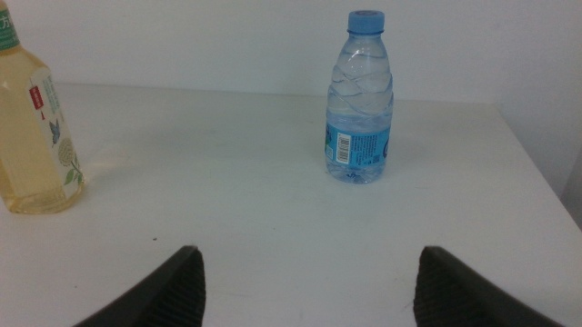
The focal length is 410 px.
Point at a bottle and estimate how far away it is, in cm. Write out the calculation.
Position in the image: (360, 96)
Edge pixels: (327, 94), (393, 99)
Span in the image = sqrt((393 - 327)^2 + (99 - 94)^2) = 66 px
Physical span: about 6.1 cm
Depth = focal length * physical span / span in the image = 410 * 6.1 / 66 = 37.9 cm
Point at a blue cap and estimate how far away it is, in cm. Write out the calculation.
Position in the image: (365, 19)
Edge pixels: (348, 22), (384, 22)
Span in the image = 384 - 348 = 36 px
Physical span: about 3.0 cm
Depth = focal length * physical span / span in the image = 410 * 3.0 / 36 = 34.2 cm
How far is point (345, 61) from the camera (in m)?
0.372
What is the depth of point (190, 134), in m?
0.530
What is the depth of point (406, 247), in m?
0.341
